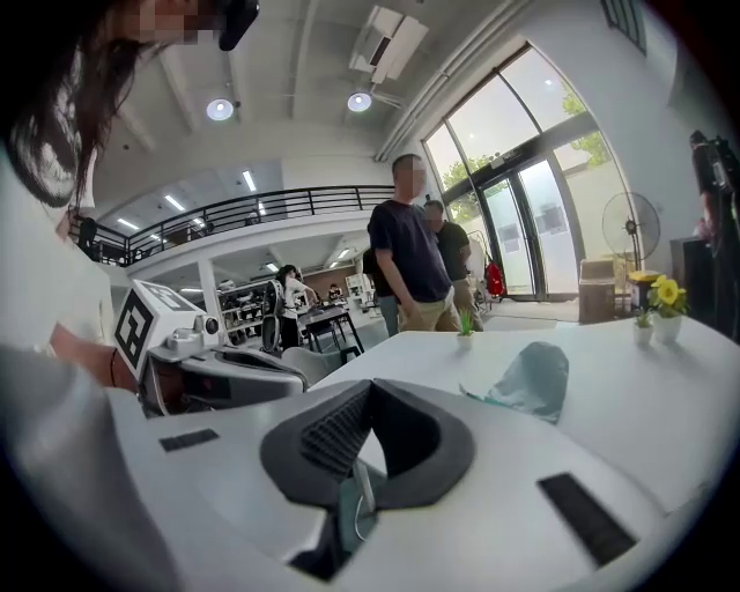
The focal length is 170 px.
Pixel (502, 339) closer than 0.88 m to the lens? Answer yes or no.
yes

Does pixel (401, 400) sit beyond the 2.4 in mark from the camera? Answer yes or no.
yes

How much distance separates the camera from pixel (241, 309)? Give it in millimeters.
3434 mm

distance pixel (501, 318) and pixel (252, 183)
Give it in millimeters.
6191 mm

